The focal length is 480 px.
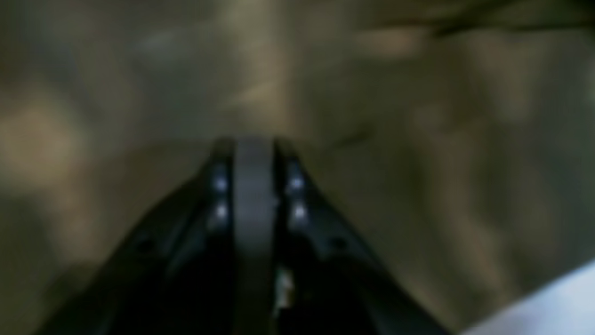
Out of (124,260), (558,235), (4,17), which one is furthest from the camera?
(558,235)

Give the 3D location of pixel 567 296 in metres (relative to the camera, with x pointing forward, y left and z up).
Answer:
(0.174, -0.092, -0.045)

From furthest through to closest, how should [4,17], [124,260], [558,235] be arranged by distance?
[558,235] → [4,17] → [124,260]

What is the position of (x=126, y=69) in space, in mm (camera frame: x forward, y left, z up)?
(132, 48, 27)

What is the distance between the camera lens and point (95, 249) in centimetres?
13.0

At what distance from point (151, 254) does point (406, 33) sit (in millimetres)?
109

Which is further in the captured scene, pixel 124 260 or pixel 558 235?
pixel 558 235

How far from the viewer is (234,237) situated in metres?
0.10

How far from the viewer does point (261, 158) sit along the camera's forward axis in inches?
4.20

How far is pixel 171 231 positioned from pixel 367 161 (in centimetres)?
8.2

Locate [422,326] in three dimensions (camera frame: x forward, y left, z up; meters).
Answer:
(0.068, -0.017, -0.022)

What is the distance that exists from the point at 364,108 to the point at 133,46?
0.07m

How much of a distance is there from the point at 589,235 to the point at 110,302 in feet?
0.54

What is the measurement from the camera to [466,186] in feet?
0.54

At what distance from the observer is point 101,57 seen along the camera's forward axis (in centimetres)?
13.0

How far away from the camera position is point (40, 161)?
0.13 metres

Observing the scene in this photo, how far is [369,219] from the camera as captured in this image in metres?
0.15

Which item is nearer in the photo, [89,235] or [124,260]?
[124,260]

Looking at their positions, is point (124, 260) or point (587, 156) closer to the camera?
point (124, 260)

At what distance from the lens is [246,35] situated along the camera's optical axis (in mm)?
140

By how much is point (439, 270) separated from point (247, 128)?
0.258ft

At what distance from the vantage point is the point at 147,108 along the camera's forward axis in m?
0.13

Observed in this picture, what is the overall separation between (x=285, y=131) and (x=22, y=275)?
8.5 cm
